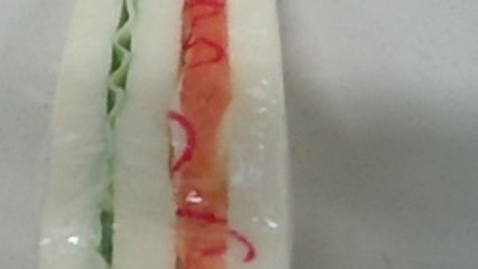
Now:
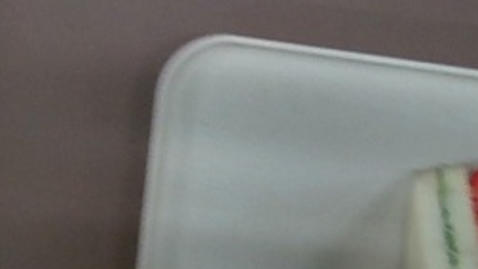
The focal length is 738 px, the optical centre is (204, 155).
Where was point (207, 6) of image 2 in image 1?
out of view
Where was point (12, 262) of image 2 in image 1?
out of view
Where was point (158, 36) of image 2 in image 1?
out of view
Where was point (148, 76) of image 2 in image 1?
out of view
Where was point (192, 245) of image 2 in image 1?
out of view
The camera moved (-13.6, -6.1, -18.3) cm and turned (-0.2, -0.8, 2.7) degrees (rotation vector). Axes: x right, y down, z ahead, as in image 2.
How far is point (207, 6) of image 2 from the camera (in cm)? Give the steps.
In image 1: out of view, so can't triangulate
Depth ~ 36.6 cm
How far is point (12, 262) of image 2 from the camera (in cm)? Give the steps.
In image 1: out of view, so can't triangulate
Depth ~ 40.8 cm
